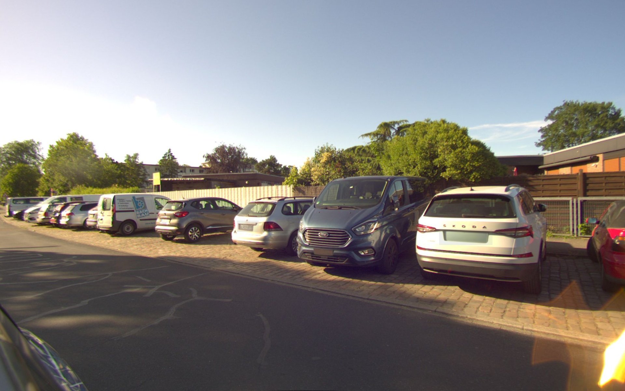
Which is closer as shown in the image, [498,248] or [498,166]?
[498,248]

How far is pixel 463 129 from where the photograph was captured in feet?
38.5

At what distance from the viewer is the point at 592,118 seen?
56237 mm

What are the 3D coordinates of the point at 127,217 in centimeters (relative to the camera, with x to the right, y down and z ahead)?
(-771, 95, 1385)

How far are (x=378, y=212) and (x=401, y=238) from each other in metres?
1.08

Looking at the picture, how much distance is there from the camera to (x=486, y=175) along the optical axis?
10590mm

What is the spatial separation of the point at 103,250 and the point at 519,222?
11137 millimetres

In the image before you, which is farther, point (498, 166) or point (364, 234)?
point (498, 166)

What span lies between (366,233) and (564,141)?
231ft

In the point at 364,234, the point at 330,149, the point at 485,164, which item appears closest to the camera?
the point at 364,234

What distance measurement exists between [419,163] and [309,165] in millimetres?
6120

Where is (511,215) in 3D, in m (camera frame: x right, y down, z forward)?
(2.80, 0.28, 4.47)

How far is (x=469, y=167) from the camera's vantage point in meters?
10.6

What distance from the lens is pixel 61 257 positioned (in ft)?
29.5

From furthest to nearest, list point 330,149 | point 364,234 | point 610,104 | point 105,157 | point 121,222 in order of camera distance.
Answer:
point 610,104 → point 105,157 → point 330,149 → point 121,222 → point 364,234

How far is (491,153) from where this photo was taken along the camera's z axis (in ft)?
35.1

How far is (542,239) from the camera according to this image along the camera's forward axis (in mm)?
4349

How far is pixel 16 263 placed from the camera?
8063 millimetres

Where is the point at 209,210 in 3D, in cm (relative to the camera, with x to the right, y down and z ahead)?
(-362, 57, 1197)

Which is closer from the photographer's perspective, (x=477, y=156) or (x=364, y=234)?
(x=364, y=234)

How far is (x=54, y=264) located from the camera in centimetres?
785

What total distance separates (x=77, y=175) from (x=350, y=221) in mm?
57565

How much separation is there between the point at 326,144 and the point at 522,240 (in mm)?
12364
